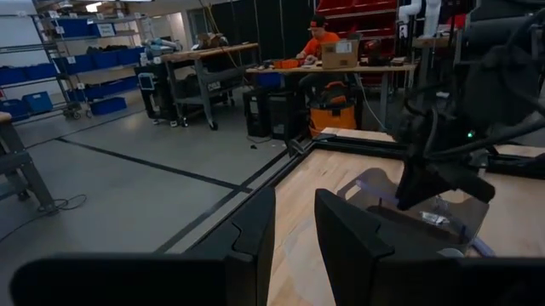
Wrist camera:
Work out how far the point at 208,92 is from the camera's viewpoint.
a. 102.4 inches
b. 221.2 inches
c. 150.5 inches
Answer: c. 150.5 inches
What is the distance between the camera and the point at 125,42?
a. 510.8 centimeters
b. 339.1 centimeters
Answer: a. 510.8 centimeters
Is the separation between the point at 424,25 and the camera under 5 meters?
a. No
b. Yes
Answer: b. Yes
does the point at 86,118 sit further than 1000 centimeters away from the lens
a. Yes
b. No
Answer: b. No
